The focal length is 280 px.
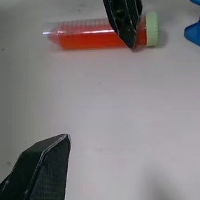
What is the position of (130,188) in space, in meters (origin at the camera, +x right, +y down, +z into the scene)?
(0.019, 0.056, 0.173)

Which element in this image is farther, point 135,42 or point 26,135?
point 135,42

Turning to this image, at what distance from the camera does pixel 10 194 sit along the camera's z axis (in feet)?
0.21

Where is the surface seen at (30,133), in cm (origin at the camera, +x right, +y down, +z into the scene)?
(-5.4, 2.6, 22.0)

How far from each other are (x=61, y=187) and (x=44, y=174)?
17mm

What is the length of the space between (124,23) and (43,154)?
0.21 metres

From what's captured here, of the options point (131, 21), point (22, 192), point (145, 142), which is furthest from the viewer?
point (131, 21)

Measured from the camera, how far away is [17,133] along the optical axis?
22.1 cm

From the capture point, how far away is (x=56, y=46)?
1.003 feet

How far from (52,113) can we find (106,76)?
0.06 meters

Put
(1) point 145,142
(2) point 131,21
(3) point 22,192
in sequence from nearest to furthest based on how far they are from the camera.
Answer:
(3) point 22,192 → (1) point 145,142 → (2) point 131,21

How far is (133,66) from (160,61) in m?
0.03

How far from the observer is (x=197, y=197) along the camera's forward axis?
0.531 ft

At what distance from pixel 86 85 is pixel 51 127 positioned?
0.05m

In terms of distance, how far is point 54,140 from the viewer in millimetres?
90

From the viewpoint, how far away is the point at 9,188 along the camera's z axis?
6.6 centimetres

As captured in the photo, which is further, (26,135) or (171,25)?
(171,25)

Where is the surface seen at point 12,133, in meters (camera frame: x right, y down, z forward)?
(-0.068, 0.027, 0.221)

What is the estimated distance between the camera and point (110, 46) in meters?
0.29

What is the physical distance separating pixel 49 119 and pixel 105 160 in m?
0.06

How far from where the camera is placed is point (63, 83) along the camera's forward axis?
25.9 centimetres

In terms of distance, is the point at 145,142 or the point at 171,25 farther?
the point at 171,25

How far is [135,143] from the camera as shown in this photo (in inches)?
7.84
